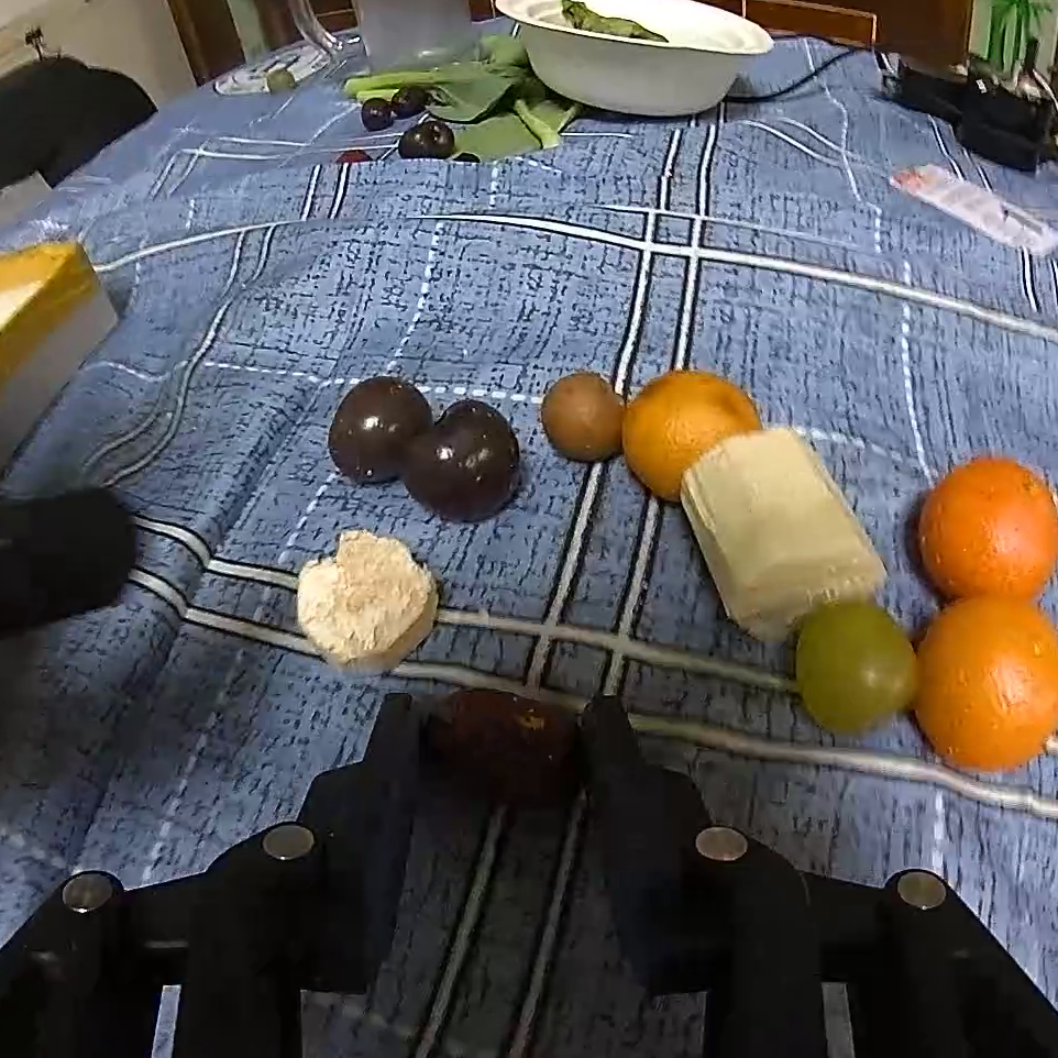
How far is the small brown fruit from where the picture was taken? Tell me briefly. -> Roughly 4.5 inches.
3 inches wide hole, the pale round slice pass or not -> yes
